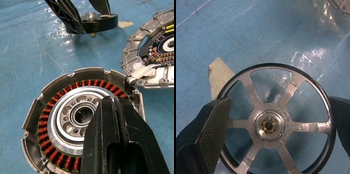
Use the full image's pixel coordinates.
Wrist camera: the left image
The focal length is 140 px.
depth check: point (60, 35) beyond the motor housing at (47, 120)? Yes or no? Yes.
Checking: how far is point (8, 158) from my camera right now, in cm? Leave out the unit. 14
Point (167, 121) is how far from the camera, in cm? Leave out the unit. 12
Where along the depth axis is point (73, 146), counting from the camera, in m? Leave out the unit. 0.10
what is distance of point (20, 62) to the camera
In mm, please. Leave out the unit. 241
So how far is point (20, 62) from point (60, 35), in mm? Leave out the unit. 87
